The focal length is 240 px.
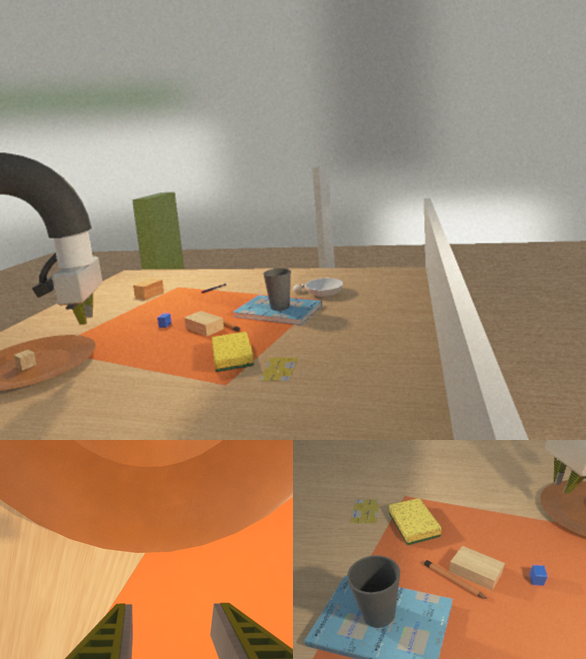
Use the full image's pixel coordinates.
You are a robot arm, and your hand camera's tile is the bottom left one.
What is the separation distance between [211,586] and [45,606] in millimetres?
125

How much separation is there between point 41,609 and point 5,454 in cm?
11.0

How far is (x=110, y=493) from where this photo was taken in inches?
5.60

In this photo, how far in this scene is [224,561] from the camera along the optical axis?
17.4 centimetres

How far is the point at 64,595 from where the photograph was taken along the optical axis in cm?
17.9

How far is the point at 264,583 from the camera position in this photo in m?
0.182

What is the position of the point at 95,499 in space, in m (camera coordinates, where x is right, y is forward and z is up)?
(-0.030, 0.142, 0.030)

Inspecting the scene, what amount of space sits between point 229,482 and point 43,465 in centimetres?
10.7

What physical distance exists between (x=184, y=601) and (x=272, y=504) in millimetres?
91

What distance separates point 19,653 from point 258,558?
20.0 centimetres

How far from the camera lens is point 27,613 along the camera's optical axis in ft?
0.604

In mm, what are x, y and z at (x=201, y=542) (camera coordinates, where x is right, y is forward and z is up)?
(34, 151, 4)

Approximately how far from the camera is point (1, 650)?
0.644ft

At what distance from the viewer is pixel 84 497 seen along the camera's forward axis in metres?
0.141

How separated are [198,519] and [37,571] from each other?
0.383 feet

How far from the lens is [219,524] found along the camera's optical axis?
0.485 feet

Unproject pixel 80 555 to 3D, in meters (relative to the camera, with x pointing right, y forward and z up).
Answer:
(-0.046, 0.167, -0.004)

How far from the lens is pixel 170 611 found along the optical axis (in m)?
0.188
